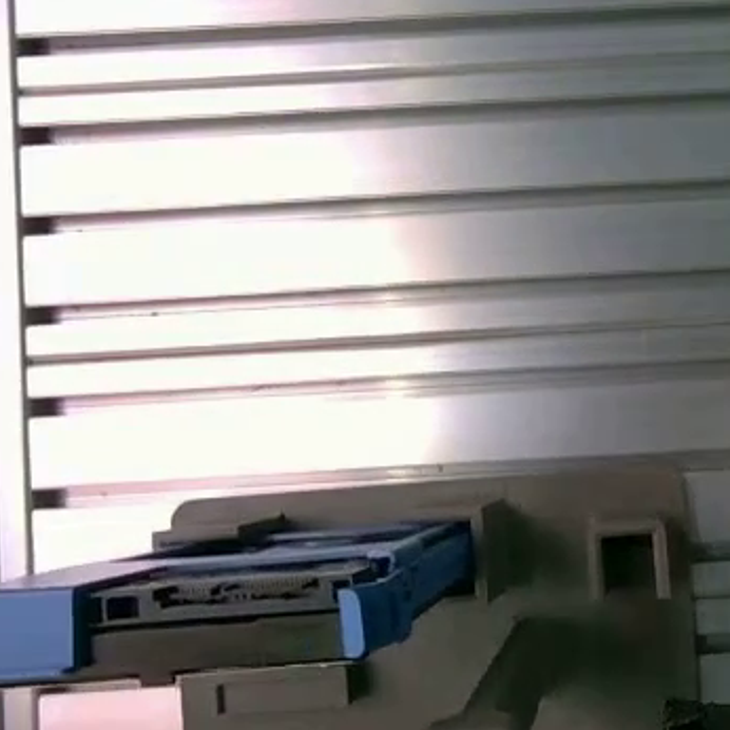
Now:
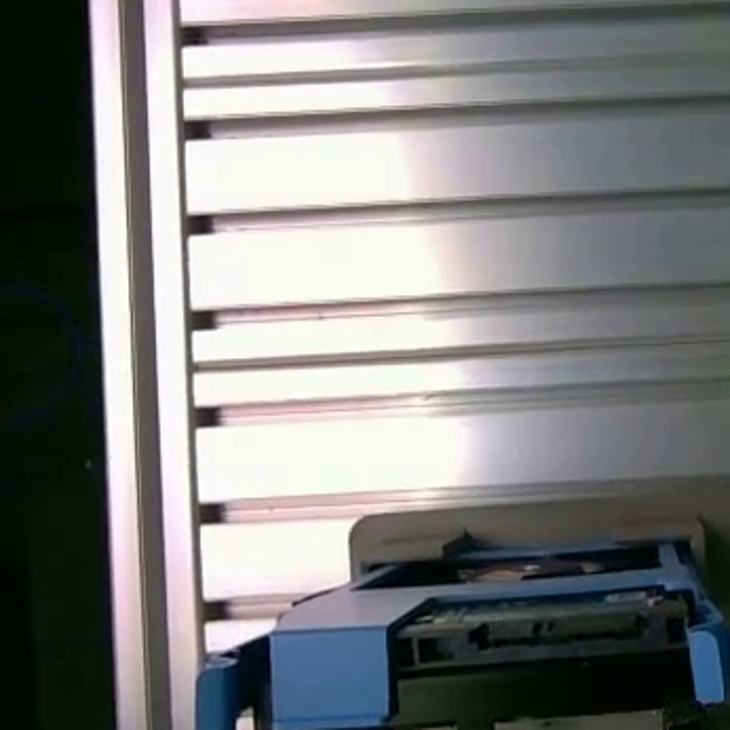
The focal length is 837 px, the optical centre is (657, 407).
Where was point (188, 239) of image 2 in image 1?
[24, 239]
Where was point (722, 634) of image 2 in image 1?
[373, 594]
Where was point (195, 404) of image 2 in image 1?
[29, 395]
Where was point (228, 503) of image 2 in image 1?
[63, 489]
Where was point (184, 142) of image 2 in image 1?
[20, 147]
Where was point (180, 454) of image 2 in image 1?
[13, 442]
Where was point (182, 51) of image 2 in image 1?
[18, 61]
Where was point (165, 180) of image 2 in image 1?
[1, 183]
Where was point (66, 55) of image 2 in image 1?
hidden
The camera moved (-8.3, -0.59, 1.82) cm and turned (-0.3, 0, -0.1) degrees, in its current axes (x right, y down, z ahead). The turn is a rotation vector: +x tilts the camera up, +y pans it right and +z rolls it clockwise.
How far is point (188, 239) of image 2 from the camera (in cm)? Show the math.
In image 1: (24, 239)
Lens distortion: too large to triangulate
Depth ~ 34.2 cm
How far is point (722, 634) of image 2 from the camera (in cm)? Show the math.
In image 1: (373, 594)
Lens distortion: small
Corrected for the turn = (373, 594) rotated by (0.3, 0, 0.1) degrees = (373, 589)
Parallax in x = 373 - 722 = -349 px
Pixels from centre = 373 - 657 = -284 px
Depth = (focal length * move right - pixels from centre * move ahead) / parallax = (837 * (-8.3) - (-284) * 1.82) / (-349) = (-6947.1 - (-516.88)) / (-349) = -6430.22 / (-349) = 18.4 cm
